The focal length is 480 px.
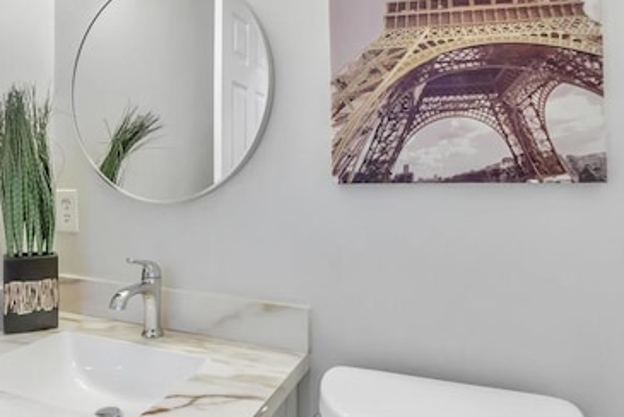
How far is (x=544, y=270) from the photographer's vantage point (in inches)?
37.1

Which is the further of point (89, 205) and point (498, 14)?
point (89, 205)

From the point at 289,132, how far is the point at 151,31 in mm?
459

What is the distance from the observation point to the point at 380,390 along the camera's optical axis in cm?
90

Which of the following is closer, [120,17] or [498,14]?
[498,14]

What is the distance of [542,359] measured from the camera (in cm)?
95

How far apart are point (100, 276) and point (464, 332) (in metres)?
0.90

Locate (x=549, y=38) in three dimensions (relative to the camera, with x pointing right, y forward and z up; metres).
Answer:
(0.42, 0.90, 0.31)

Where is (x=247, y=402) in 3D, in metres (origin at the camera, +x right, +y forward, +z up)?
(-0.12, 0.83, -0.33)

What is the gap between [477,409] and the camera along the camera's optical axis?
0.85m

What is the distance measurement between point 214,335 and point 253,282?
0.54 feet

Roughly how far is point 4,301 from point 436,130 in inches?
41.8

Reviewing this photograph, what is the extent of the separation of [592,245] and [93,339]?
1.06 meters

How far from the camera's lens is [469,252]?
0.98 meters

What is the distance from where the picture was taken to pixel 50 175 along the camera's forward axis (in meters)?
1.14

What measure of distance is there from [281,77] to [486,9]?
0.43 metres

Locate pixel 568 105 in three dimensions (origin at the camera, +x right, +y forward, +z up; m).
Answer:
(0.45, 0.90, 0.19)

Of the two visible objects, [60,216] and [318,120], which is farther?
[60,216]

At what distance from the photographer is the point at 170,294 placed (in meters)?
1.16

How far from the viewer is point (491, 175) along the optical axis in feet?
3.11

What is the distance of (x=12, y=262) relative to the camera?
106cm
